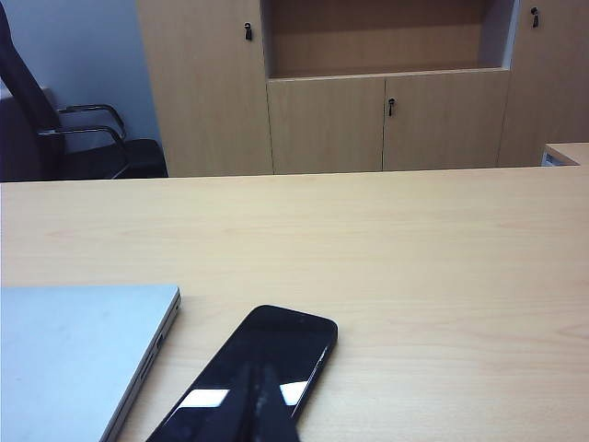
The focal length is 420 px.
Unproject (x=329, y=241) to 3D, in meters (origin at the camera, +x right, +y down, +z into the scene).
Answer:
(0.036, 0.027, 0.507)

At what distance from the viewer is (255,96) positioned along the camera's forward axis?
73.41 inches

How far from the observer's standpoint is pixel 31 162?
2.206m

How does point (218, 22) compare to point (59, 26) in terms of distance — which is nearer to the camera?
point (218, 22)

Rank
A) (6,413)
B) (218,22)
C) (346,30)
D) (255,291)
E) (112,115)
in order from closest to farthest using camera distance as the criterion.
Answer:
1. (6,413)
2. (255,291)
3. (218,22)
4. (346,30)
5. (112,115)

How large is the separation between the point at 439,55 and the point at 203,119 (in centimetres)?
126.3

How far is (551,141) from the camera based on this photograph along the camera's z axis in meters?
1.880

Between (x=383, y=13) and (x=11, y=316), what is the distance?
219.1 cm

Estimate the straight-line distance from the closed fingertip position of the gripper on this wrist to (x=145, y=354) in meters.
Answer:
0.257

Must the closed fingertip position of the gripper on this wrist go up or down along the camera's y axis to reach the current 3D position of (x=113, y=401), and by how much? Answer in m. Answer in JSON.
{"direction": "down", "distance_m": 0.083}

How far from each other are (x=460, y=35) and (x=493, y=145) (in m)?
0.659

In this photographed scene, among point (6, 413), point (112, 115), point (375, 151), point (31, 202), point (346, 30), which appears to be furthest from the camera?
point (112, 115)

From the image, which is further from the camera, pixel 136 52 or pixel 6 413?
pixel 136 52

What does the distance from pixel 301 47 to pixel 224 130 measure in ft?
2.177

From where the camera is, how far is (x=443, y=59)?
2201 mm

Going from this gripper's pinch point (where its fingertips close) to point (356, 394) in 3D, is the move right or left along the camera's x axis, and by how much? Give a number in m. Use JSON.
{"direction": "right", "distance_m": 0.049}

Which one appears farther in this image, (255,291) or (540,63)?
(540,63)

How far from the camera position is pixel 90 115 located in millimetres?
2391

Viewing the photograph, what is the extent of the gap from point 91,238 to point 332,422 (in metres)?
0.412

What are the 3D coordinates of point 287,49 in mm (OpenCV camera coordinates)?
(-64, -898, 2211)

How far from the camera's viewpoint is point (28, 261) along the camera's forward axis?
0.500 m

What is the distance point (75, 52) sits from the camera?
2315mm

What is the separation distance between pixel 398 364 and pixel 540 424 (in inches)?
3.84

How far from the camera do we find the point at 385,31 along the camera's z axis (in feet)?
7.073

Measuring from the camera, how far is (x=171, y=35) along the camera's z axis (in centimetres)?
177.9

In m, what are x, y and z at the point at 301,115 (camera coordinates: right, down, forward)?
(0.007, -0.470, 1.890)

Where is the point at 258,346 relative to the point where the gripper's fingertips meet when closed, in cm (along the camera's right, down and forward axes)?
(-2.4, 6.3, 23.6)
